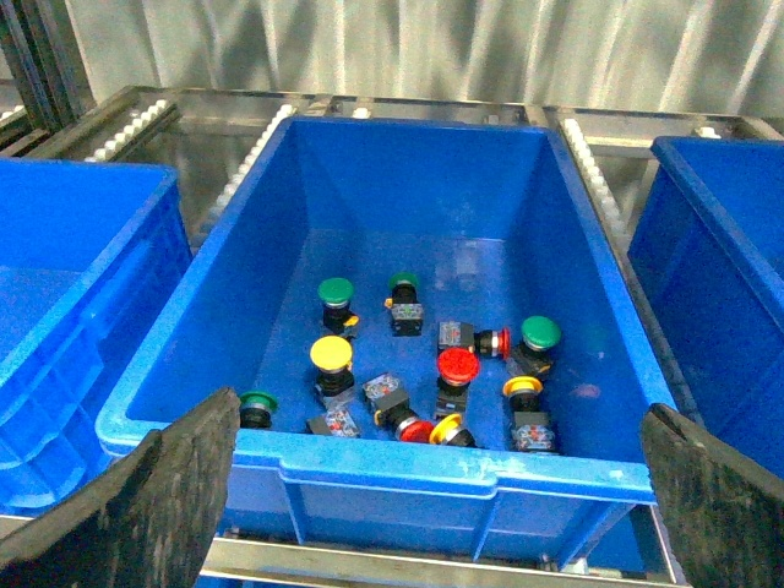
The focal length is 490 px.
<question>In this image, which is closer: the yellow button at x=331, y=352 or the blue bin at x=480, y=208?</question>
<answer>The yellow button.</answer>
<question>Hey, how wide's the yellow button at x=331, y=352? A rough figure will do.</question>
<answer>0.04 metres.</answer>
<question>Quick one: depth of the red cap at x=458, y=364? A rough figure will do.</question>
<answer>0.47 metres.</answer>
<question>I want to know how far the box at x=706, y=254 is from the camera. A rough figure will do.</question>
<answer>0.49 metres.</answer>
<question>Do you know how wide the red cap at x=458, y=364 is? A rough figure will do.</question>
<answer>0.04 metres.</answer>
